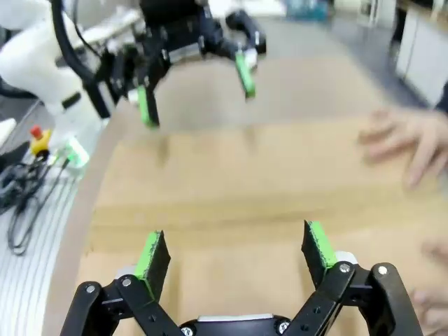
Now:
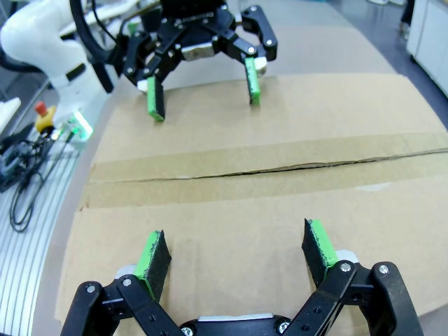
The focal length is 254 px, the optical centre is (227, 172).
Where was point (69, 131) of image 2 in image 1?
[65, 157]
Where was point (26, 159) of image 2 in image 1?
[22, 182]
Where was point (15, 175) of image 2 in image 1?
[11, 198]
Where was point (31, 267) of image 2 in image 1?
[30, 290]
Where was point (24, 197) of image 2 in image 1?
[22, 220]
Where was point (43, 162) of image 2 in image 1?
[40, 186]
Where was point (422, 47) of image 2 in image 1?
[411, 68]
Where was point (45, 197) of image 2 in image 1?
[43, 220]
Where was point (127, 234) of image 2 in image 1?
hidden
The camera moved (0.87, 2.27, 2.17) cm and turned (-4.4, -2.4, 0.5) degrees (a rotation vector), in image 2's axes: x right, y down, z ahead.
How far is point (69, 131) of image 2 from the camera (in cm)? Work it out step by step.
Same point in image 1: (65, 157)
Lens distortion: too large to triangulate
Estimated depth ≈ 46.1 cm
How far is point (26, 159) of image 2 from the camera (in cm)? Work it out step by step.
Same point in image 1: (22, 182)
Lens distortion: too large to triangulate
Estimated depth ≈ 48.1 cm
